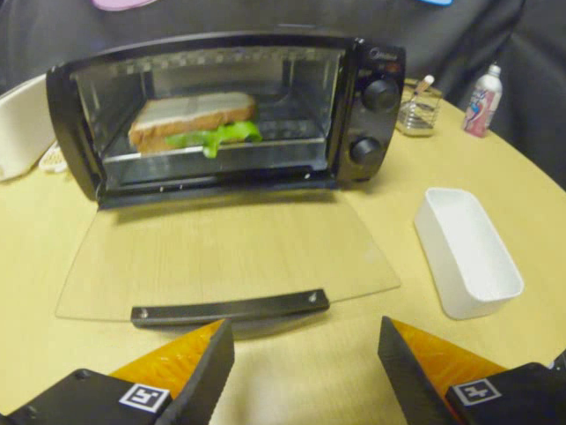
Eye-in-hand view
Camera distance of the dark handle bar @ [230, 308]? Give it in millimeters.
193
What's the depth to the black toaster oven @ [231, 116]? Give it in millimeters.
252
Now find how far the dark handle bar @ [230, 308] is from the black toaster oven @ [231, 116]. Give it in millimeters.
188
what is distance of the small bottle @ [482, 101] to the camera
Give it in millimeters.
459
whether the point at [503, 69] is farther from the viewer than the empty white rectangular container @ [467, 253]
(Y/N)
Y
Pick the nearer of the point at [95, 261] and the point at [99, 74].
point at [99, 74]
